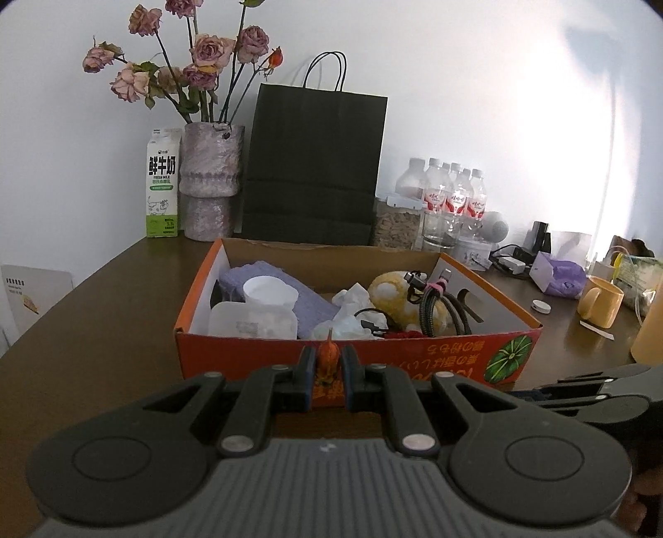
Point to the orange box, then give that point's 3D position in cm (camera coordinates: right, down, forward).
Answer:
(414,360), at (6.6, 6.4, 22.6)

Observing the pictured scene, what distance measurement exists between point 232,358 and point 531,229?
909mm

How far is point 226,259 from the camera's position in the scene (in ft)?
1.278

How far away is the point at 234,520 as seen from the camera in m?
0.036

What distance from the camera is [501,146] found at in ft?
2.225

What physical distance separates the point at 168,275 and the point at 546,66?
1098 mm

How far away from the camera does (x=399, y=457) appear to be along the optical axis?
54 mm

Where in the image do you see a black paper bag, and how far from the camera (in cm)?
[311,166], 56.2 cm

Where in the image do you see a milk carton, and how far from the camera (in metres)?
[163,182], 0.553 metres

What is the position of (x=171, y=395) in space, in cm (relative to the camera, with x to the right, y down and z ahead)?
(-4.5, 3.4, 7.6)

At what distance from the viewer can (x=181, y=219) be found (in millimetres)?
618

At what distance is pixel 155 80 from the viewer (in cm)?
44.5

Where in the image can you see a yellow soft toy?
(394,296)

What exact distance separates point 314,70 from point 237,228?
0.401 metres

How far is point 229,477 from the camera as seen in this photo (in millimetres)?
47

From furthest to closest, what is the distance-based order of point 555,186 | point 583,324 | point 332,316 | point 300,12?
1. point 555,186
2. point 300,12
3. point 583,324
4. point 332,316

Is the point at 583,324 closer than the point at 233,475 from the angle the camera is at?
No

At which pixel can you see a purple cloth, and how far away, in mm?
(315,308), 347 mm

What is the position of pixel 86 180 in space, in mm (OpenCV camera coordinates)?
(-642, -256, 604)

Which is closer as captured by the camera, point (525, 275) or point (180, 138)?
point (180, 138)

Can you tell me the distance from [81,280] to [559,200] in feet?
4.854

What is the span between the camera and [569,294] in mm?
549
